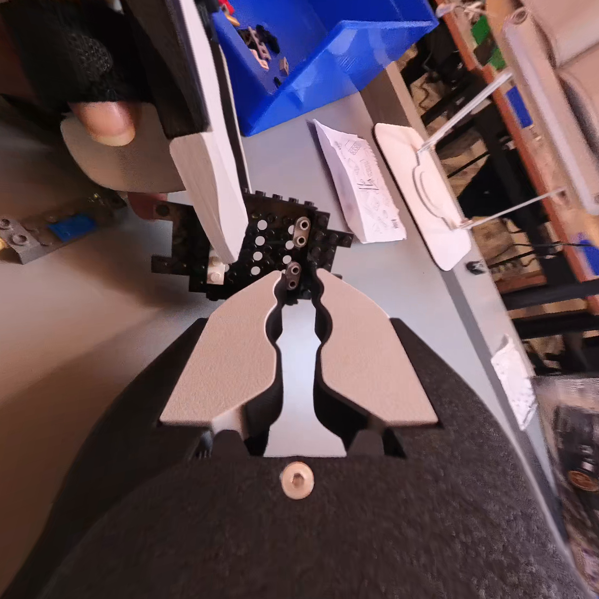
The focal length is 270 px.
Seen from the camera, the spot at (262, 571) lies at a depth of 4.1 cm.
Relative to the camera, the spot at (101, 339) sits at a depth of 12.5 cm.
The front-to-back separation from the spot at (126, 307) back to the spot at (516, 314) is 257.8 cm.
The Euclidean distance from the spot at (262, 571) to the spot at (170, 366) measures 5.2 cm.
